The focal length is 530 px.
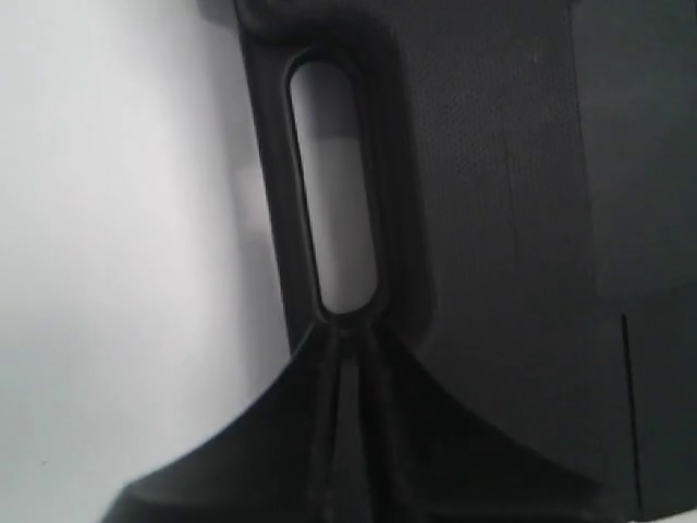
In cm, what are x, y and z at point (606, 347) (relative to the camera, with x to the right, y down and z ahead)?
(8.9, 3.8, 18.6)

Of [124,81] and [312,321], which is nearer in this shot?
[312,321]

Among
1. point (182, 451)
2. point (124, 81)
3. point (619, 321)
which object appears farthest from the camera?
point (124, 81)

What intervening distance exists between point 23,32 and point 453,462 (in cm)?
21.4

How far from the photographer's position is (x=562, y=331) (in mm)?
183

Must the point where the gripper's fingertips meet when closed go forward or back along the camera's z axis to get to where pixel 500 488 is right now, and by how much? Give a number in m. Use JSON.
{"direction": "back", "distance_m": 0.051}

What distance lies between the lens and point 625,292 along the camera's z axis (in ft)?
0.607

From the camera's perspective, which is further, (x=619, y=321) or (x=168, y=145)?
(x=168, y=145)

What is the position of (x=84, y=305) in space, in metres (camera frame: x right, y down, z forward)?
(-0.105, 0.027, 0.216)

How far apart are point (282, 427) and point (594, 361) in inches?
5.47

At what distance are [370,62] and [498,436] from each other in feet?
0.433

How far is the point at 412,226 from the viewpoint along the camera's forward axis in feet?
0.569

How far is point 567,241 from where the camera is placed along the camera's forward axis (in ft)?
0.589

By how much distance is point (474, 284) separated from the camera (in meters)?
0.176

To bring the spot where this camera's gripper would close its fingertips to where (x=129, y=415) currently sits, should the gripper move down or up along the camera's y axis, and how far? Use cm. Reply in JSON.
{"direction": "down", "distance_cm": 4.2}

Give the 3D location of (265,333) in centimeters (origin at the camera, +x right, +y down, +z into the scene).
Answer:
(-1.6, 1.9, 10.7)

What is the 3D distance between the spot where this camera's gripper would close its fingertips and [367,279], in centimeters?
11.2

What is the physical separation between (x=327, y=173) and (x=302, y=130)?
0.067 feet

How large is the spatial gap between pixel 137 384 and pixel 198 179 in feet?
0.289

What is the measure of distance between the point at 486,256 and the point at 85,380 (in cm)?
16.6

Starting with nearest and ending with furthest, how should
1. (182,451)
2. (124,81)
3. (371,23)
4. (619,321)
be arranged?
(182,451) < (371,23) < (619,321) < (124,81)

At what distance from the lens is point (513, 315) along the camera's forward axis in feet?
0.588

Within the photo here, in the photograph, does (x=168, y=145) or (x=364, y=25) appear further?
(x=168, y=145)

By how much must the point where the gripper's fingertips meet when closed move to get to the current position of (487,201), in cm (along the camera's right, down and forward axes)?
(4.4, -4.4, 5.4)

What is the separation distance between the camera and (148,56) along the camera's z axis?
20.9 centimetres

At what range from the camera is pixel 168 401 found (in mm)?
224

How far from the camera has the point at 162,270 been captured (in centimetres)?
21.8
